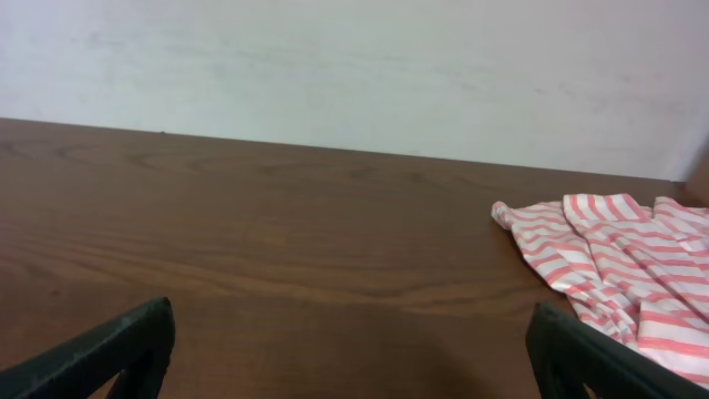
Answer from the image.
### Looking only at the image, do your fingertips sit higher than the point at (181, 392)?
Yes

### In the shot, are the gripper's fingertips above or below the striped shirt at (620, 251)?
Below

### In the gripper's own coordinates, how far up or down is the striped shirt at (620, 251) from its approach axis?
Down 148 millimeters

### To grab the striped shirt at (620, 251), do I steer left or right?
Right

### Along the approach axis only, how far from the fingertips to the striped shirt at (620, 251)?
268 millimeters

